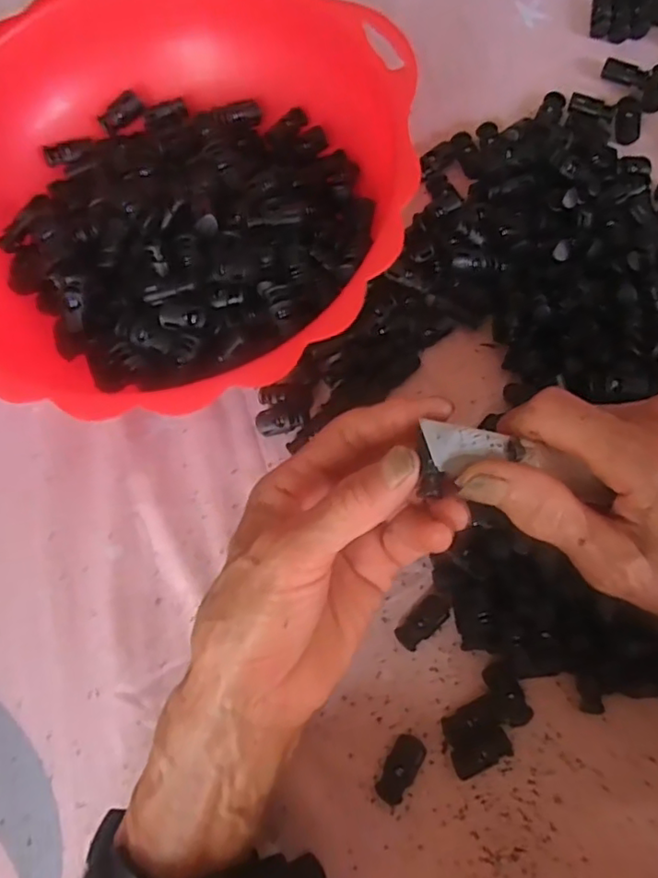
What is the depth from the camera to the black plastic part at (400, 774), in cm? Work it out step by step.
Edges: (416, 736), (383, 802)
Actual size across the line of sight ≈ 3.3 cm
Apparent size = √((416 - 383)² + (802 - 736)²) = 74 px
Focal length ≈ 600 px
Depth = focal length · actual size / apparent size = 600 · 3.3 / 74 = 26.8 cm
